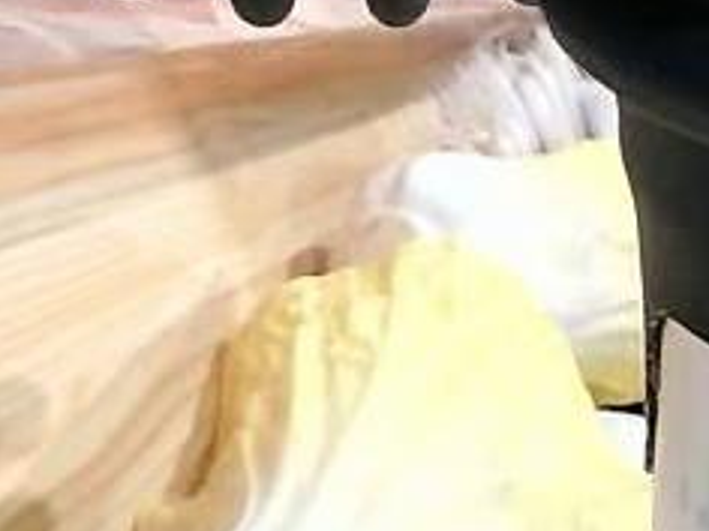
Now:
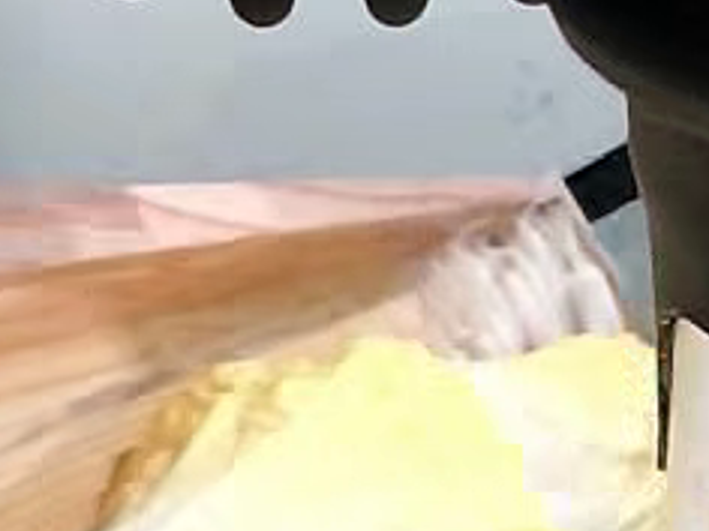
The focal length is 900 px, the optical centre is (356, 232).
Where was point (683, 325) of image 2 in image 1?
on the gripper
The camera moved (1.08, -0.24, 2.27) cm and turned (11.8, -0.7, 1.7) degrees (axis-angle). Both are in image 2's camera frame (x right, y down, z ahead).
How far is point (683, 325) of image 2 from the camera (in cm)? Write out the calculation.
Same point in image 1: it moves with the camera, so can't triangulate
Estimated depth: about 7.5 cm
